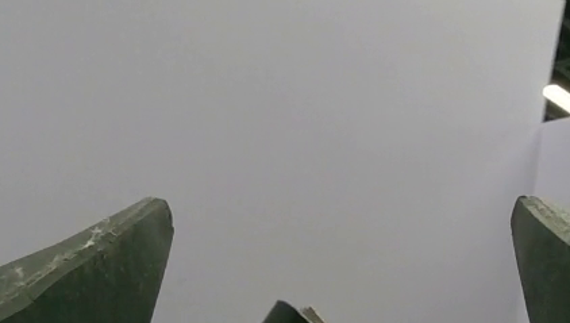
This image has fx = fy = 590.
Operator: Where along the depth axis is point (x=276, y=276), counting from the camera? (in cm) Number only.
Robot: 77.9
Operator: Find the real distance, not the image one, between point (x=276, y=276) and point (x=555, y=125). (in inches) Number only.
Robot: 24.7
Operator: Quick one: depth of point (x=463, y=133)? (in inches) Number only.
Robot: 37.8
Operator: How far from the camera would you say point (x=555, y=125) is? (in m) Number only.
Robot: 1.048
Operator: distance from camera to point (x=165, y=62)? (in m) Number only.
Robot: 0.720
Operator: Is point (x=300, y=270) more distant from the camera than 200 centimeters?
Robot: No.
